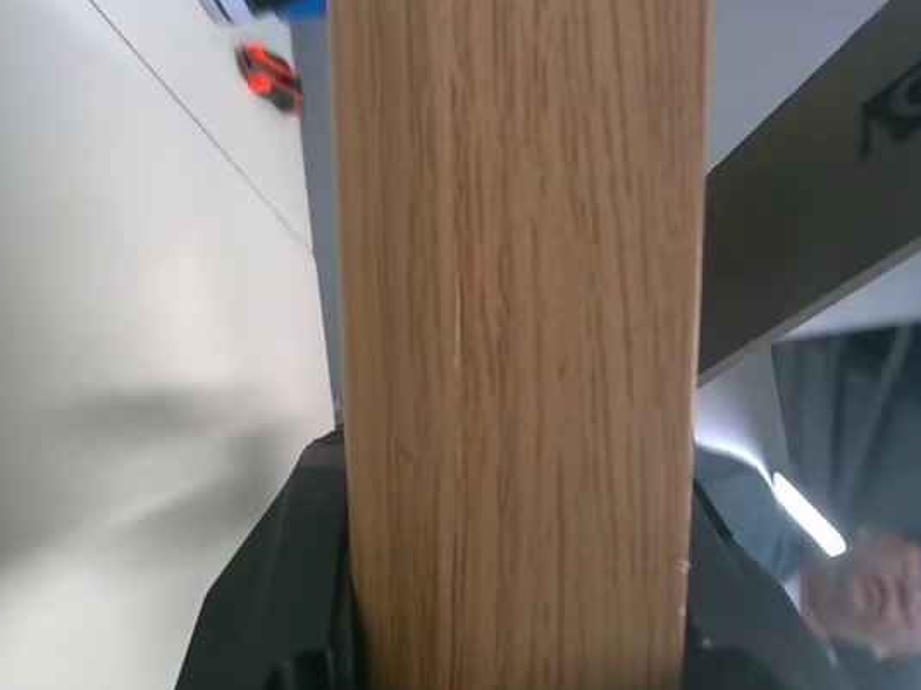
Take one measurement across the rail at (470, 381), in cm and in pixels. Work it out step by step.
Actual size ≈ 2.9 cm
Opposite edges: (343, 381), (694, 381)
Size in the image = 694 - 343 = 351 px
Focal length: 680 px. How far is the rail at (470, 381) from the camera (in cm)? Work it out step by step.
Depth = focal length × actual size / size in the image = 680 × 2.9 / 351 = 5.6 cm
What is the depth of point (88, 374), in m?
0.23
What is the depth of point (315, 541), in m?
0.07
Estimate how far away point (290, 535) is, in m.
0.07
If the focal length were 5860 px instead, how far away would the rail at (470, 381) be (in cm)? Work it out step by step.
Depth = focal length × actual size / size in the image = 5860 × 2.9 / 351 = 48.4 cm
